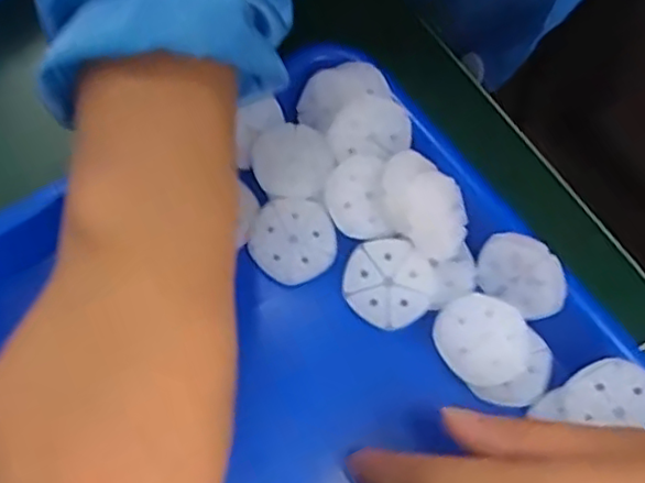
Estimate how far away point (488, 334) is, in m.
0.282
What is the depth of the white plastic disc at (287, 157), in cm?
31.8
